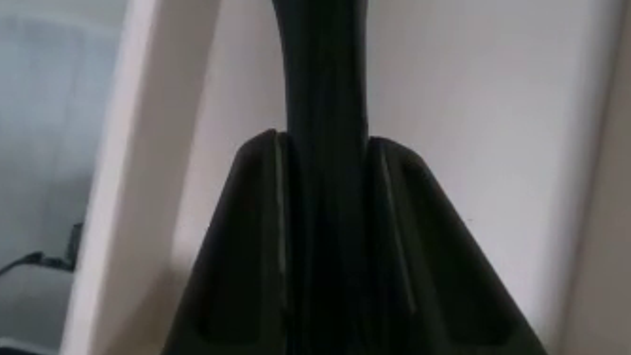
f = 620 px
> Estimate the camera's range to the spot at pixel (76, 327). (Unit: millimeters)
384 mm
> Taking 1000 mm as the threshold, is the spot at pixel (492, 97) beyond it from the camera? Answer yes or no.
No
> Need to know how much deeper the spot at pixel (25, 55) is than the spot at pixel (539, 165). (Unit: millimeters)
451 mm
> Tell me the distance between the camera and the spot at pixel (490, 199). (Unit: millimeters)
530 mm
> What is the depth value of the spot at pixel (463, 104)? (Unit: millimeters)
525 mm
> How far is the spot at pixel (590, 84) from where the picture was taken? (Unit: millimeters)
513 mm
> how far between the spot at pixel (25, 55) and the spot at pixel (490, 199)
(Unit: millimeters)
801 mm
> Kindly provide the distance between the spot at pixel (539, 165) and the spot at pixel (76, 327). (Unit: millimeters)
386 mm
